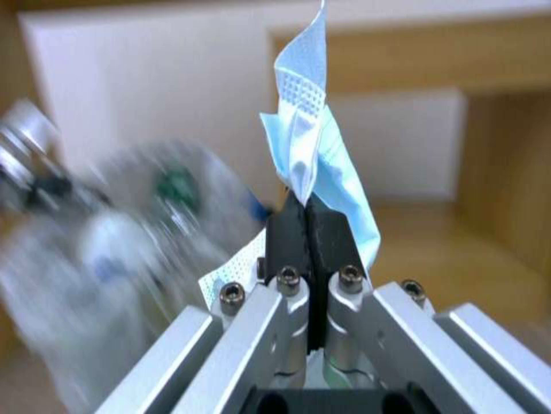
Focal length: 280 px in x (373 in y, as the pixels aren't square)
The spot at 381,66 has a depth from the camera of 50 cm.
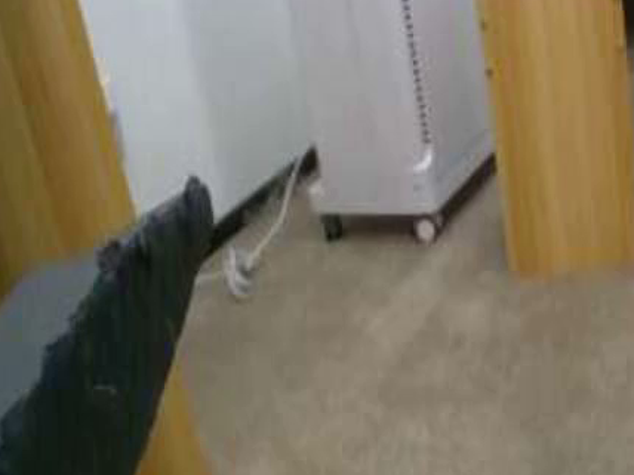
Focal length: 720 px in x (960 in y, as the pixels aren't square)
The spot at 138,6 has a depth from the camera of 157 cm.
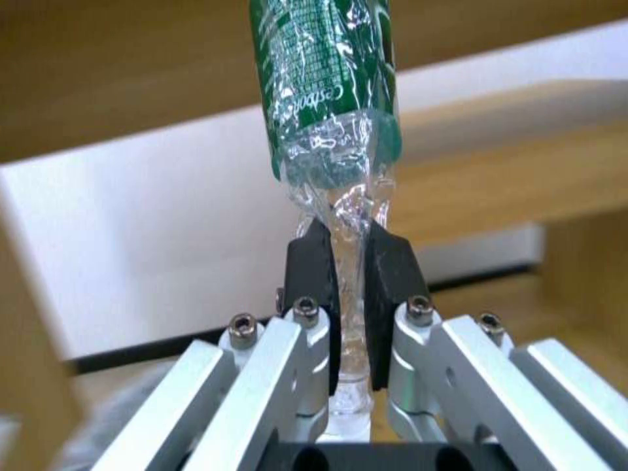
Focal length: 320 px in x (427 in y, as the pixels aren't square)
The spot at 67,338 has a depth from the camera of 98 cm.
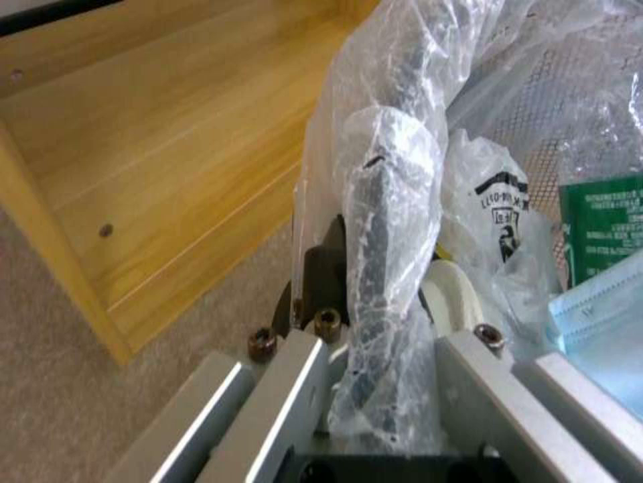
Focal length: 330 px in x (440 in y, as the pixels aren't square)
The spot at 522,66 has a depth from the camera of 17 cm.
